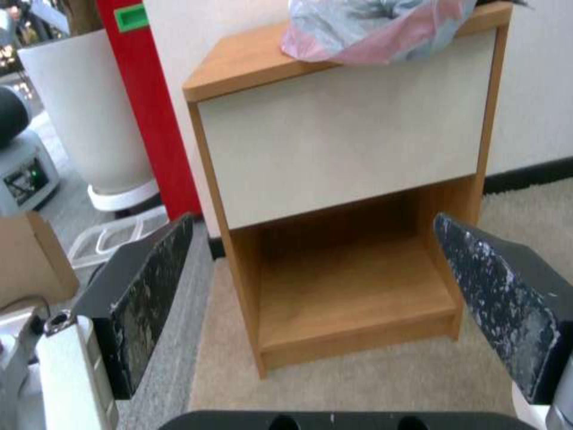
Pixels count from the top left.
Find the distance between the point at (182, 330) and the camera. In inches, please. Format: JSON
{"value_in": 27.5}
Could you estimate how much farther the point at (260, 253) is from the camera than the point at (282, 161)? In inches, please. Format: JSON
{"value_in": 12.3}
In this picture, how far from the camera is the point at (169, 396)? In inches, please. Format: JSON
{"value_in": 22.9}
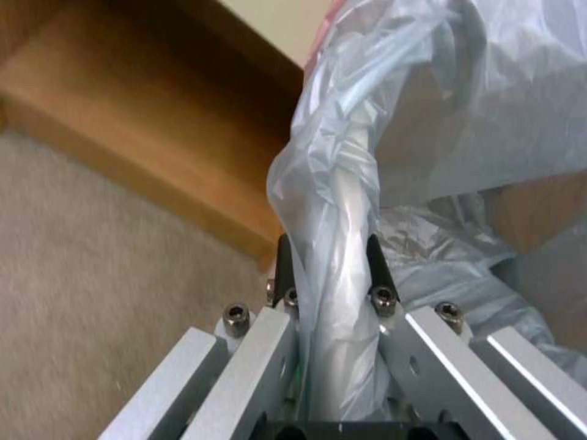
Find the distance between the point at (119, 348) and the camera. In inches, please. Format: JSON
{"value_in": 14.2}
In this picture, how far from the camera is the point at (301, 41)? In inches, please. Format: JSON
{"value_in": 10.0}
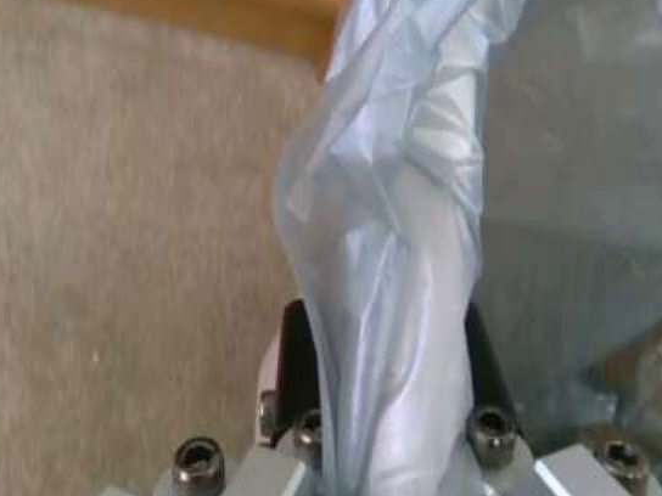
Find the distance between the point at (100, 169) and the camera. In inches, please. Format: JSON
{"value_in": 15.5}
In this picture, how far from the camera is the point at (245, 159)? In inches, please. Format: JSON
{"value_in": 17.0}
